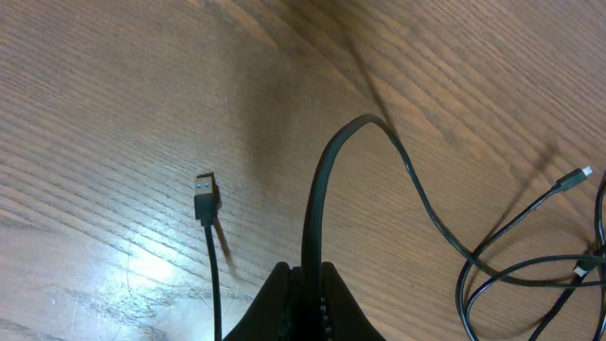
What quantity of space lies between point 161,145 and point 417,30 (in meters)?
0.224

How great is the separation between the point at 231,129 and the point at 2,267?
172 mm

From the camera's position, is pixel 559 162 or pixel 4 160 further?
pixel 559 162

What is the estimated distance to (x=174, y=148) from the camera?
0.218 metres

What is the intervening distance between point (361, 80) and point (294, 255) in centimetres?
15.0

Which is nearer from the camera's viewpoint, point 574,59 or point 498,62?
point 498,62

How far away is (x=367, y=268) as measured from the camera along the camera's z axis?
0.861ft

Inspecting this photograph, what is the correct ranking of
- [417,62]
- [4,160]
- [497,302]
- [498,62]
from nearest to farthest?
[4,160] < [417,62] < [498,62] < [497,302]

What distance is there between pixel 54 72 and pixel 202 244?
149 mm

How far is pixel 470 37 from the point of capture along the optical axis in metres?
0.271

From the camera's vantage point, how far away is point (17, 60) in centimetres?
19.1

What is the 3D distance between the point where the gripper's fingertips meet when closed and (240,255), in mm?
151

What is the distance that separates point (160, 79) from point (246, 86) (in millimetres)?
59

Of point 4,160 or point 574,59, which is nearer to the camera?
point 4,160

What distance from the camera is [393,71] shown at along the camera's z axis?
25.5cm

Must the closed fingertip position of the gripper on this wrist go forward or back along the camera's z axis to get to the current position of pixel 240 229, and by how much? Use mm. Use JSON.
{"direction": "forward", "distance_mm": 138}

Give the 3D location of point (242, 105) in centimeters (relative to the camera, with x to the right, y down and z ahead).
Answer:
(-4.6, -4.8, 22.7)

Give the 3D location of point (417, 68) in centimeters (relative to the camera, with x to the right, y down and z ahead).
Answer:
(9.4, -8.7, 26.0)

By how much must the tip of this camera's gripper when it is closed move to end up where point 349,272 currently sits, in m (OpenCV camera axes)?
(0.038, 0.052, 0.164)

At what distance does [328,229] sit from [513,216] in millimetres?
190

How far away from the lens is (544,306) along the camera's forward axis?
316 mm

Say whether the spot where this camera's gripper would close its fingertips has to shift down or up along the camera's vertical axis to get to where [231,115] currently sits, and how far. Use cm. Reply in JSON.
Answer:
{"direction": "up", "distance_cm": 7.5}

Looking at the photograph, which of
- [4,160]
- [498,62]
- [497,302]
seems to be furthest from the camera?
[497,302]

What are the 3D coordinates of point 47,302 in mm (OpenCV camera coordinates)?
(-174, 89, 206)

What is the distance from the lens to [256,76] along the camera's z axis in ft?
0.748

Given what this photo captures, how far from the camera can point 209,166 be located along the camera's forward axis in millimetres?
225

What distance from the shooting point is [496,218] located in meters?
0.292
